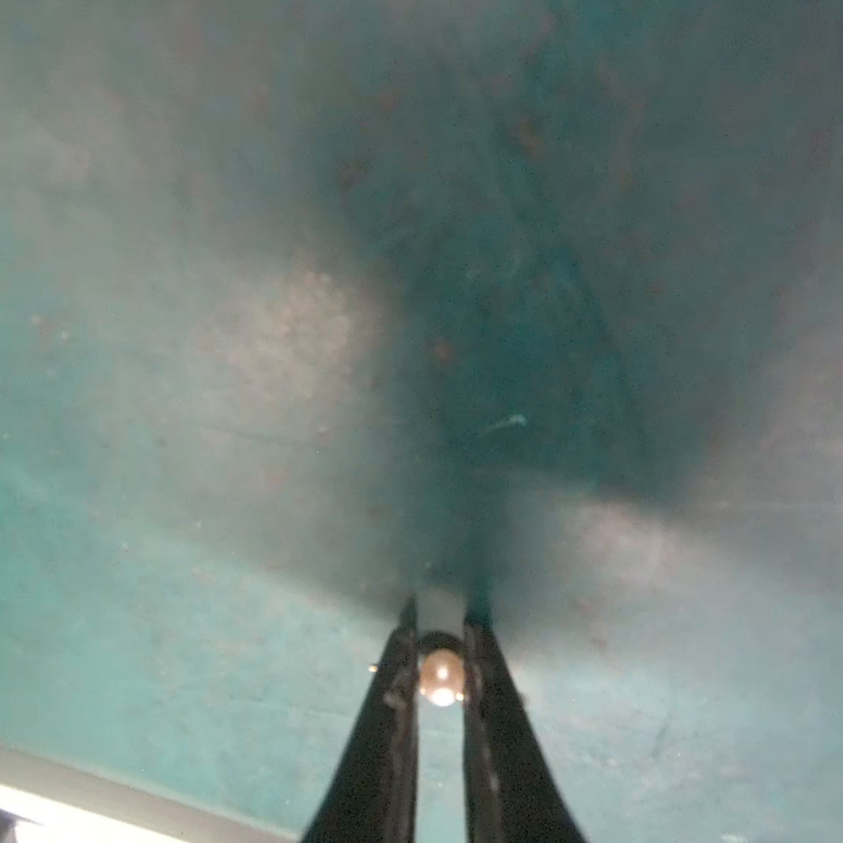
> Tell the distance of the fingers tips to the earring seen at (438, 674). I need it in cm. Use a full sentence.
From the fingertips, the distance to the earring seen at (438, 674) comes to 0.4 cm.
